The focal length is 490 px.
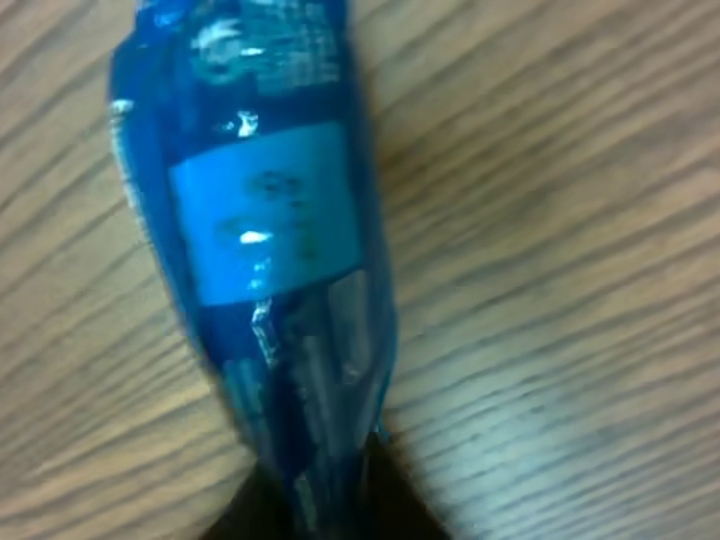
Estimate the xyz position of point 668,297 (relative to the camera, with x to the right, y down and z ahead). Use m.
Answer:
(0.083, 0.007, 0.137)

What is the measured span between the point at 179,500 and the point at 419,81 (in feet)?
0.47

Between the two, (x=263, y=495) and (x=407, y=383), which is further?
(x=407, y=383)

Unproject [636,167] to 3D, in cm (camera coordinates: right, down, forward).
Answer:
(7.0, -2.6, 12.7)

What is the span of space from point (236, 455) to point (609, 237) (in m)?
0.12

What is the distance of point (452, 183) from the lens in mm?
128

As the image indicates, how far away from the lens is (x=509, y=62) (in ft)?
0.40

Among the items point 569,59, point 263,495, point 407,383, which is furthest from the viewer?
point 407,383

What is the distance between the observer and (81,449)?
0.485ft

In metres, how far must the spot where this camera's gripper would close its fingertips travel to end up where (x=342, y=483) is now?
0.02

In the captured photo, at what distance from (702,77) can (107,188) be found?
153 millimetres

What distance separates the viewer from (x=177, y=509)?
6.06 inches

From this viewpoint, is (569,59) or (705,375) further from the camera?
(705,375)

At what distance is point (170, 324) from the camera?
0.14 metres

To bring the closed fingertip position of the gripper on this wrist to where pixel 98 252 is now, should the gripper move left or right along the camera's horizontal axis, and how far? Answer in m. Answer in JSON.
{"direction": "left", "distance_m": 0.066}

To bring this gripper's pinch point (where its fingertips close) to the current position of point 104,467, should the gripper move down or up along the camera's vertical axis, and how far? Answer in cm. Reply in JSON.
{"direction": "down", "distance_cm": 2.9}

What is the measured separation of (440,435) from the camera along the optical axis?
0.15 meters

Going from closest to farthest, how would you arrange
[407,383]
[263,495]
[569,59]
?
1. [263,495]
2. [569,59]
3. [407,383]

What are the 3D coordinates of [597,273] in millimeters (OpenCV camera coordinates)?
(63, 1, 135)

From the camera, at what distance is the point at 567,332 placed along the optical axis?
139 mm

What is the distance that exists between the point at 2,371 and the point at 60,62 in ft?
0.31

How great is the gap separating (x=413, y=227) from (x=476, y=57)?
0.145 feet

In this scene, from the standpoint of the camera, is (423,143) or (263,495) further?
(423,143)

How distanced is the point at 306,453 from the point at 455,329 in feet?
0.24

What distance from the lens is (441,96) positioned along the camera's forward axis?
12.2cm

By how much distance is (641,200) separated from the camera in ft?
0.42

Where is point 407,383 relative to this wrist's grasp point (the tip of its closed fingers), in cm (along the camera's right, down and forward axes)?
(2.1, -0.2, 4.8)
